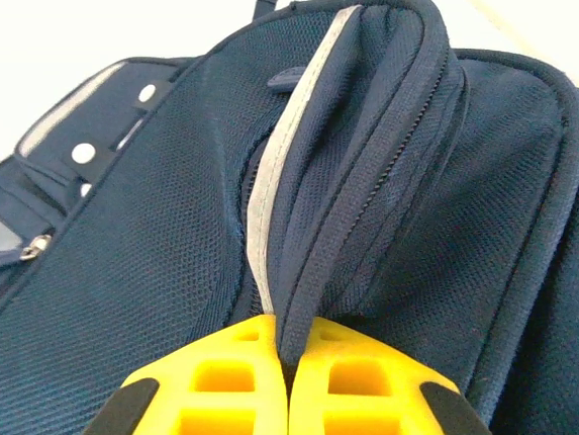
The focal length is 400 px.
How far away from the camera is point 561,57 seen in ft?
1.688

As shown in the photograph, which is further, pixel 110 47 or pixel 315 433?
pixel 110 47

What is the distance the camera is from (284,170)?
92 millimetres

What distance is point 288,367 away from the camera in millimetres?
73

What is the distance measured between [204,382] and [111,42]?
18.40 inches

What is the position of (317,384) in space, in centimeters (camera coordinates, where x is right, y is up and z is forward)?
(0.5, -2.7, 6.3)

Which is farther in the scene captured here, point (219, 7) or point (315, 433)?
point (219, 7)

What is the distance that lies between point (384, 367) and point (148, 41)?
47.2 cm

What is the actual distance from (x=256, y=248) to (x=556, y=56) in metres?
0.597

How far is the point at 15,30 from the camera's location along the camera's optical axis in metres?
0.403

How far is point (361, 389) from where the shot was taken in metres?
0.072

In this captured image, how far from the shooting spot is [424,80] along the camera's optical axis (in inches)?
3.04

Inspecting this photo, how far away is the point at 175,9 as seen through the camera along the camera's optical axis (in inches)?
18.41

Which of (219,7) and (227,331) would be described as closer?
(227,331)

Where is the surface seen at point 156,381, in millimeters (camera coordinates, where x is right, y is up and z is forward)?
(-21, -26, 63)

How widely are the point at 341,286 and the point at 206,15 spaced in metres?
0.470

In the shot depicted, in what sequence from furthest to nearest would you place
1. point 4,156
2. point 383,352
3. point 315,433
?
1. point 4,156
2. point 383,352
3. point 315,433

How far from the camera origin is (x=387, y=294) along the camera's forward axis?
0.098m

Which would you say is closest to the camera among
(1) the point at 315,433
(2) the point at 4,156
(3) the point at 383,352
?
(1) the point at 315,433

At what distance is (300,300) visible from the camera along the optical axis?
72 mm

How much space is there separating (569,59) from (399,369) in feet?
1.981

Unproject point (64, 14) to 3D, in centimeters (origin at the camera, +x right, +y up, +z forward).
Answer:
(-24.3, 21.8, 41.7)
